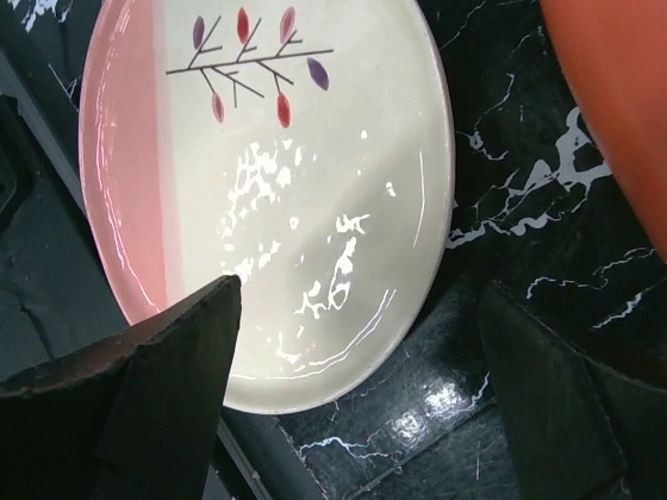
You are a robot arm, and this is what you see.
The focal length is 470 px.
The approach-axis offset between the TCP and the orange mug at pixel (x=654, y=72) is 1 cm.
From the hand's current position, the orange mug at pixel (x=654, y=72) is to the right.
